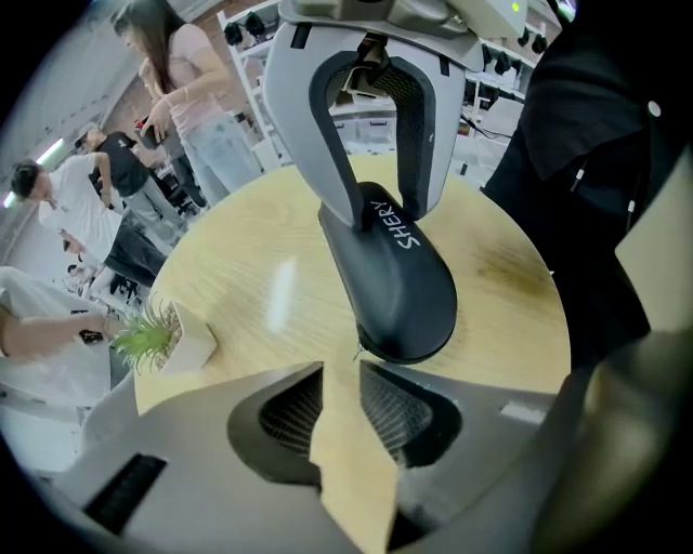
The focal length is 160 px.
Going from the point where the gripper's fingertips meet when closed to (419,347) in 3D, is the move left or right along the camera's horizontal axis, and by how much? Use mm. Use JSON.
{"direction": "right", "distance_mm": 31}

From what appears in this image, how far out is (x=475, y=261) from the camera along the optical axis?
0.141 m

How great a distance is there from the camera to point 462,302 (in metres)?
0.125

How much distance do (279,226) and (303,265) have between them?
77 mm

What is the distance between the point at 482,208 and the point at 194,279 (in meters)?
0.405

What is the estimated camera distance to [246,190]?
0.269 m

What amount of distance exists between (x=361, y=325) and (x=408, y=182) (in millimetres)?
96

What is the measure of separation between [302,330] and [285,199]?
19.9cm

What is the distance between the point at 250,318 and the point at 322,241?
0.107 m

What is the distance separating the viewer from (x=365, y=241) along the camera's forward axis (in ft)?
0.323

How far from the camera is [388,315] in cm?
8.1

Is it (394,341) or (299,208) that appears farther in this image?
(299,208)

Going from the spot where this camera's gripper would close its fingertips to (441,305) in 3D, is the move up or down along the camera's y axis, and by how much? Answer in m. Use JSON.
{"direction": "up", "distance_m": 0.040}

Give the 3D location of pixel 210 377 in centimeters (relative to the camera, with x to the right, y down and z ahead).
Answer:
(-13.2, 9.5, 11.8)

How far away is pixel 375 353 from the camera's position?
0.349 ft

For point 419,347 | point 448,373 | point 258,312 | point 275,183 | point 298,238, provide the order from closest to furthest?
point 419,347, point 448,373, point 258,312, point 298,238, point 275,183

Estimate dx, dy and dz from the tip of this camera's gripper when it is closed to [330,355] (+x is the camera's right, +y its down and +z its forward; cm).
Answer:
(-2.0, 0.6, 1.0)

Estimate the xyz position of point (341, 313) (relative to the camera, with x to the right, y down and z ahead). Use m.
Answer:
(-0.003, 0.028, 0.135)

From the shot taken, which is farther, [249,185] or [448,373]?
[249,185]

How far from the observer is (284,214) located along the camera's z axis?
0.208 metres

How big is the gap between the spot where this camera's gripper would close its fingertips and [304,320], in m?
0.053

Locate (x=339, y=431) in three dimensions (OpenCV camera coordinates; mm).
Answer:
(-5, 109, 93)

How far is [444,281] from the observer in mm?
82

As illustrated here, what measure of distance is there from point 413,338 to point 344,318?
0.211 feet

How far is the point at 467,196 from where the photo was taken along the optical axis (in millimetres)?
185

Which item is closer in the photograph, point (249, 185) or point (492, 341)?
point (492, 341)

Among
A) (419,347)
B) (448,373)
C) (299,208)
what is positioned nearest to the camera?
(419,347)
